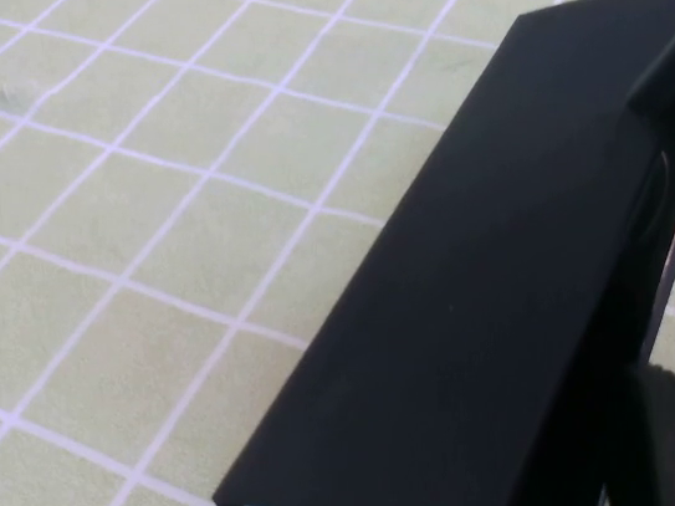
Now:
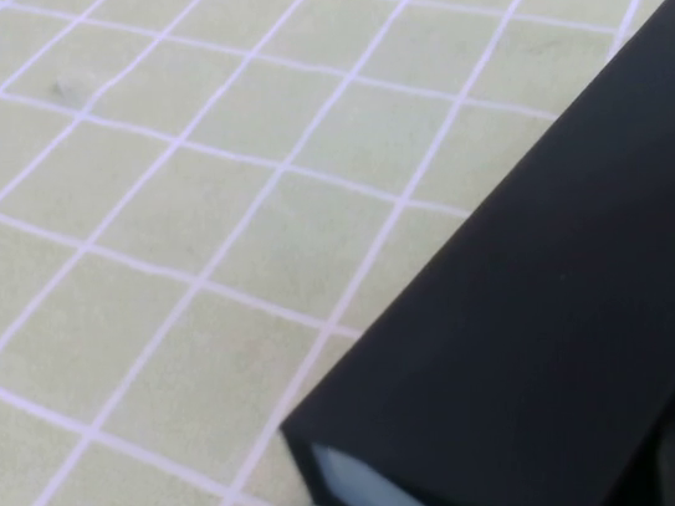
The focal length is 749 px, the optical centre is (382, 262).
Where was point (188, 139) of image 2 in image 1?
[121, 146]
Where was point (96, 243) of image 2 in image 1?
[28, 243]
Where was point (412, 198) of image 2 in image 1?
[324, 205]
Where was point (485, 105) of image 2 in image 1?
[400, 118]
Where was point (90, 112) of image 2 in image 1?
[31, 118]
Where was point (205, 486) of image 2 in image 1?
[112, 468]
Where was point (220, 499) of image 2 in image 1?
[124, 479]
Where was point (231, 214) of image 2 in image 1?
[156, 217]
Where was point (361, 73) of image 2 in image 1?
[288, 86]
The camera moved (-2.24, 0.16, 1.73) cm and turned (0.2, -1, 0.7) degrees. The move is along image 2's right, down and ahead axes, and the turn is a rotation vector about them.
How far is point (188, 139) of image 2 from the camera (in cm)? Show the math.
Same point in image 1: (121, 146)
Lens distortion: small
Corrected for the turn = (121, 146) rotated by (-0.2, 1, -0.7) degrees = (134, 152)
Parallax in x = 134 - 188 = -54 px
Pixels from centre = 134 - 382 = -248 px
Depth = (focal length * move right - pixels from centre * move ahead) / parallax = (749 * (-2.24) - (-248) * 1.73) / (-54) = (-1677.76 - (-429.04)) / (-54) = -1248.72 / (-54) = 23.1 cm
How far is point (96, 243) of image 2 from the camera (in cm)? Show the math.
Same point in image 1: (28, 243)
Lens distortion: small
Corrected for the turn = (28, 243) rotated by (-0.2, 1, -0.7) degrees = (44, 250)
Parallax in x = 44 - 96 = -52 px
Pixels from centre = 44 - 382 = -338 px
Depth = (focal length * move right - pixels from centre * move ahead) / parallax = (749 * (-2.24) - (-338) * 1.73) / (-52) = (-1677.76 - (-584.74)) / (-52) = -1093.02 / (-52) = 21.0 cm
